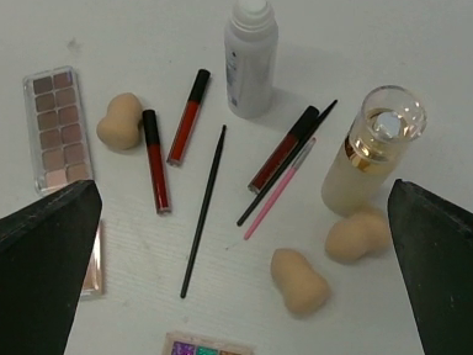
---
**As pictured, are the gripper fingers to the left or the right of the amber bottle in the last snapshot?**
Left.

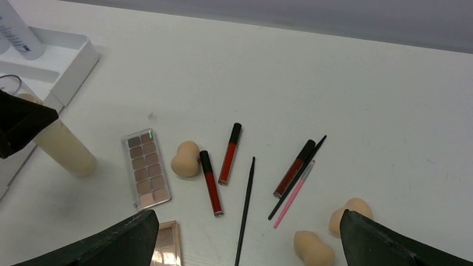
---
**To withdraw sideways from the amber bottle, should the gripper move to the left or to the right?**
Right.

